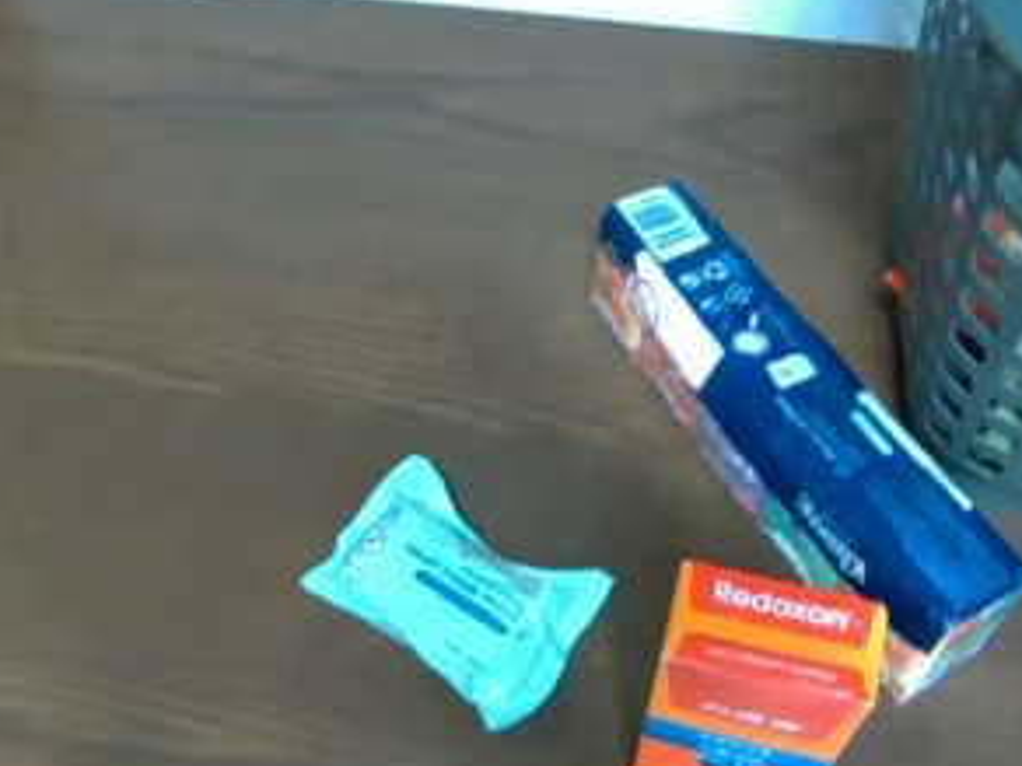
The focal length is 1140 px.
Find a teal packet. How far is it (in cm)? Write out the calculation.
Pixel: (488, 613)
Endpoints: (362, 507), (561, 662)
Size in the image = √((561 − 362)² + (662 − 507)²) = 252 px
Physical size ≈ 11.8 cm
Depth = focal length × physical size / size in the image = 1140 × 11.8 / 252 = 53.4 cm
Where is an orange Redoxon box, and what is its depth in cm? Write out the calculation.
Pixel: (768, 680)
Endpoints: (659, 673), (860, 721)
Size in the image = √((860 − 659)² + (721 − 673)²) = 207 px
Physical size ≈ 6.6 cm
Depth = focal length × physical size / size in the image = 1140 × 6.6 / 207 = 36.3 cm
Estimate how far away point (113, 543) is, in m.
0.56
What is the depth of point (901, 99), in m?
0.74
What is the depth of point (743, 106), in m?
0.73
